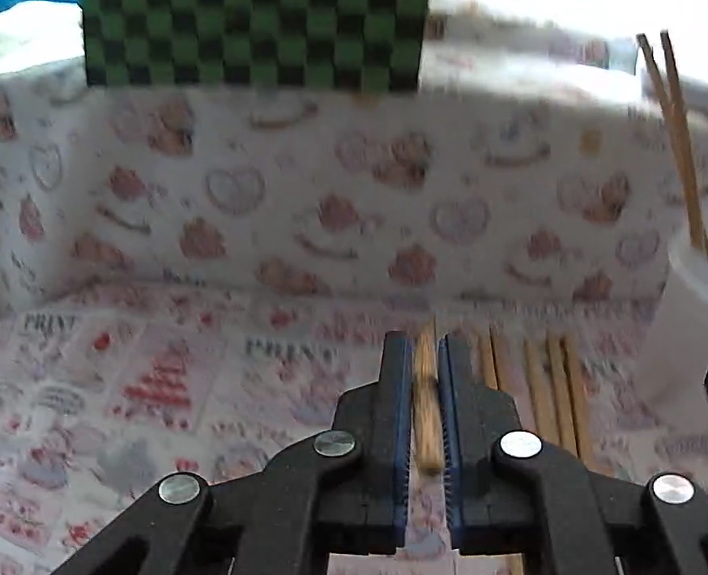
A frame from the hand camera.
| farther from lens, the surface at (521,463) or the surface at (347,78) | The surface at (347,78) |
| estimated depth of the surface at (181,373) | 0.267 metres |
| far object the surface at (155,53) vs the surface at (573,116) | The surface at (573,116) |
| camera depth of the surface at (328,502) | 0.077 metres |
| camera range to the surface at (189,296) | 0.315 metres |
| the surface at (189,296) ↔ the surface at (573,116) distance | 0.260 metres |
